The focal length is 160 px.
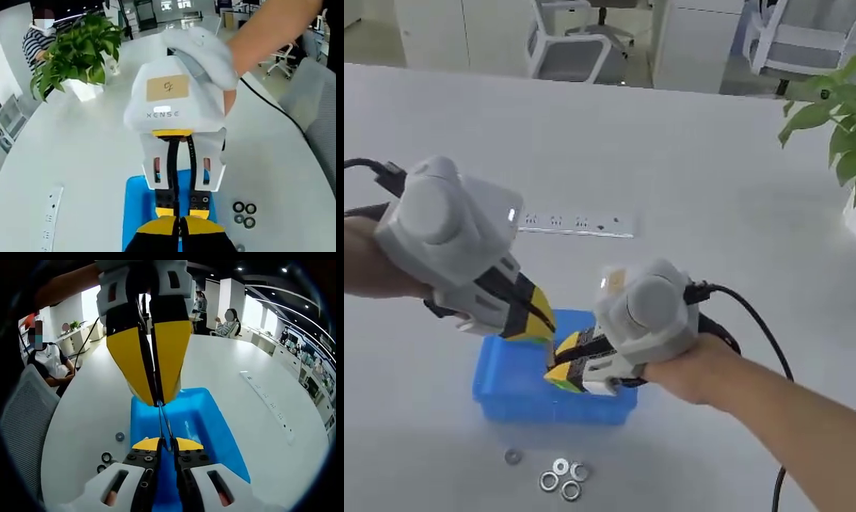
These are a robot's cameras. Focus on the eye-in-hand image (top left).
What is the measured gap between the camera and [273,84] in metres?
1.755

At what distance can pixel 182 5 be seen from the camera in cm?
452.2

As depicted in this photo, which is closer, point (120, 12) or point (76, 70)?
point (76, 70)

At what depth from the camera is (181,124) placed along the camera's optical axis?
0.093 meters

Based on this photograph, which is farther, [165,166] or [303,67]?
[303,67]

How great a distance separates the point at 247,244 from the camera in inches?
6.28

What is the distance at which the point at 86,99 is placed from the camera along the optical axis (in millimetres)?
603

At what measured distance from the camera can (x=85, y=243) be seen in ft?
0.654

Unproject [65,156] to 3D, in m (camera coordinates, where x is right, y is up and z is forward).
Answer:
(-0.291, -0.078, 0.379)

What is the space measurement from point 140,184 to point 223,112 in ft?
0.581

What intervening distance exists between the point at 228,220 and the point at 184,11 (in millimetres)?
6229

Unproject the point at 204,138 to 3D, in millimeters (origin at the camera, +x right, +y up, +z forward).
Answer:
(35, -12, 151)

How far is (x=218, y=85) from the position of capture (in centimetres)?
9.9

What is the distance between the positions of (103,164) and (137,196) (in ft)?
0.460

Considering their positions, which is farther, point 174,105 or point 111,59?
point 111,59

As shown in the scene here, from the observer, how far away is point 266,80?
1.844 metres

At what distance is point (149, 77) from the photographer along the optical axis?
0.320 ft

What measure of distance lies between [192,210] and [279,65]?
8.521 feet

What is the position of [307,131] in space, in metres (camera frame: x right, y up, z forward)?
(0.340, -0.002, 0.282)

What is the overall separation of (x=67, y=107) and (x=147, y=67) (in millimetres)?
683

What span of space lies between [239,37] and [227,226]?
264mm

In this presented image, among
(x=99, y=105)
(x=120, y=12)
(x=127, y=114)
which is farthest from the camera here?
(x=120, y=12)

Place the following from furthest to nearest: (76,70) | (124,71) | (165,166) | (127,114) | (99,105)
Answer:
1. (124,71)
2. (99,105)
3. (76,70)
4. (165,166)
5. (127,114)
